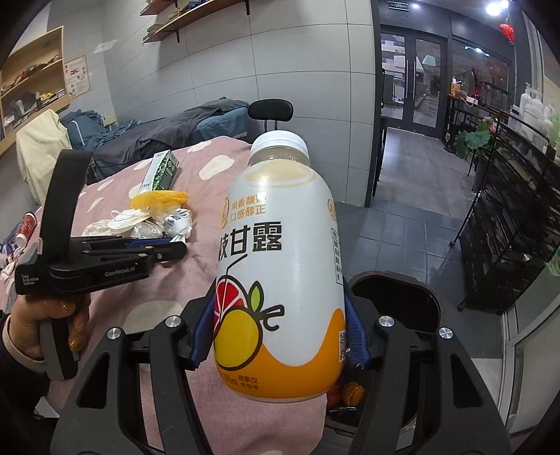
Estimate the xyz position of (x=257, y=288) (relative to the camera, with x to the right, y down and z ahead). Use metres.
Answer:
(-0.009, 0.023, 0.076)

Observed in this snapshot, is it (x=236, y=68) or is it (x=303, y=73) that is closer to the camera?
(x=303, y=73)

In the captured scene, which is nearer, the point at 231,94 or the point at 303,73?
the point at 303,73

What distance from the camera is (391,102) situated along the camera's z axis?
3.237 metres

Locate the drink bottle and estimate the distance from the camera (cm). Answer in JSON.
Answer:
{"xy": [280, 265], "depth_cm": 7.8}

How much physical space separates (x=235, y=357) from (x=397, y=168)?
103.20 inches

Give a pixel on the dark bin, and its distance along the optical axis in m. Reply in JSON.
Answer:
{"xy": [413, 308], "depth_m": 0.378}

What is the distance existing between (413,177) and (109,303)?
2.538 m

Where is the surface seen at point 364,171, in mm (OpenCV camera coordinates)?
(527, -349, 1266)

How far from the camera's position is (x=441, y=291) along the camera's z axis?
84.4 cm

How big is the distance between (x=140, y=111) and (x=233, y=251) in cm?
267.0

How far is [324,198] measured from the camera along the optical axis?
0.105 metres

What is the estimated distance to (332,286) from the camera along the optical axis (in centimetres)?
8.2

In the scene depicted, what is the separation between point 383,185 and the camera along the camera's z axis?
74.69 inches

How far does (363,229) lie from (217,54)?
156.7 centimetres

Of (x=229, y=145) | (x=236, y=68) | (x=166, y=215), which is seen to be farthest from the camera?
(x=236, y=68)

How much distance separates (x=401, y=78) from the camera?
2.812 meters

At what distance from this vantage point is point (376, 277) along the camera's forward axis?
15.39 inches

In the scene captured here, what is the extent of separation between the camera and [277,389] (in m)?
0.061
